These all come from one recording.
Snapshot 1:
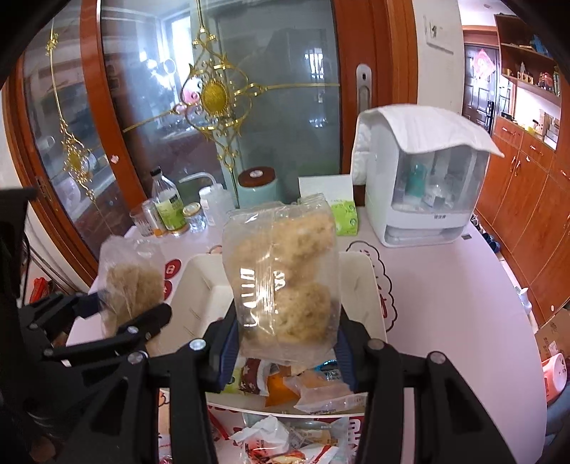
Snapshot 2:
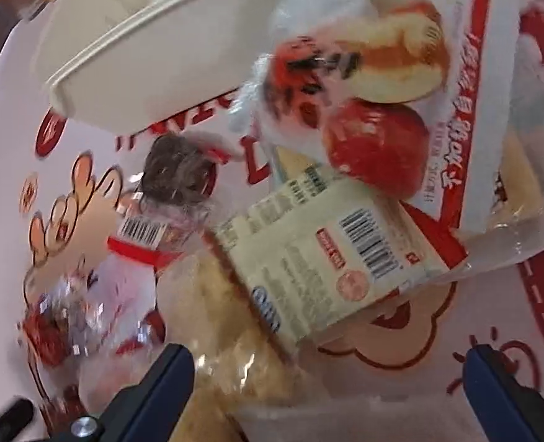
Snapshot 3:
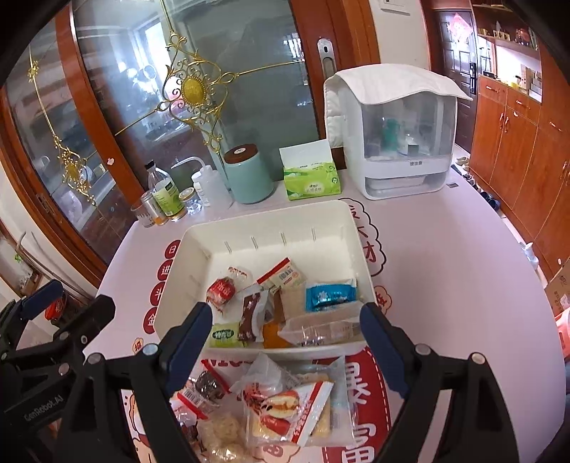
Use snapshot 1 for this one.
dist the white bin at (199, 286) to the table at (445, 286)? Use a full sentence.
The segment joining the white bin at (199, 286) and the table at (445, 286) has a length of 495 millimetres.

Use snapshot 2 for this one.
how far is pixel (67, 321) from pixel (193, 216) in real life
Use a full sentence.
The distance separating pixel (193, 216) and pixel (67, 321) is roughly 115 millimetres.

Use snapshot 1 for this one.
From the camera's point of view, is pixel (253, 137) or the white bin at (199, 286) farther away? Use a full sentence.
Of the white bin at (199, 286) and pixel (253, 137), the more remote from the camera is pixel (253, 137).

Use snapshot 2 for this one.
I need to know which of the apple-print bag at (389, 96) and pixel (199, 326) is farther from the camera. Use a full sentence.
From the camera's viewpoint, the farther of the apple-print bag at (389, 96) and pixel (199, 326) is pixel (199, 326).

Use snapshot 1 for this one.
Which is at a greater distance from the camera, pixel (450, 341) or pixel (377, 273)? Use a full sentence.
Seen from the camera, of pixel (450, 341) and pixel (377, 273) the further one is pixel (377, 273).

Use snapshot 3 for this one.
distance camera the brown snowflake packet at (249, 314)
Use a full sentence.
In camera coordinates, the brown snowflake packet at (249, 314) has a depth of 309 millimetres.

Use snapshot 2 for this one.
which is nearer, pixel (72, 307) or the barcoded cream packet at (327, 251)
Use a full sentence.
Looking at pixel (72, 307) and the barcoded cream packet at (327, 251), the camera sits closer to the barcoded cream packet at (327, 251).

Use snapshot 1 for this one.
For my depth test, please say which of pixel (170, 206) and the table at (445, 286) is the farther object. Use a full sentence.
Of pixel (170, 206) and the table at (445, 286), the one with the larger depth is pixel (170, 206).

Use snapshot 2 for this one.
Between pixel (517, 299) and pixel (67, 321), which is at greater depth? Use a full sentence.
Ranking pixel (517, 299) and pixel (67, 321) by depth, the farther comes out as pixel (67, 321).

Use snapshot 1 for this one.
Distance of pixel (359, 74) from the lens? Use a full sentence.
In camera coordinates, pixel (359, 74) has a depth of 353 millimetres.

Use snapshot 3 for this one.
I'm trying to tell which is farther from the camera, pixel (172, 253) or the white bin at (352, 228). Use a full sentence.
Depth comparison of pixel (172, 253) and the white bin at (352, 228): the farther is pixel (172, 253).

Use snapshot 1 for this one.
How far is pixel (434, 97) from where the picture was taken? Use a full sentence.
Measured from the camera, pixel (434, 97) is 343 millimetres away.

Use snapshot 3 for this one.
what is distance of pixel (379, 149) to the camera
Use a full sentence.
The range from the camera to pixel (379, 149) is 374 millimetres.

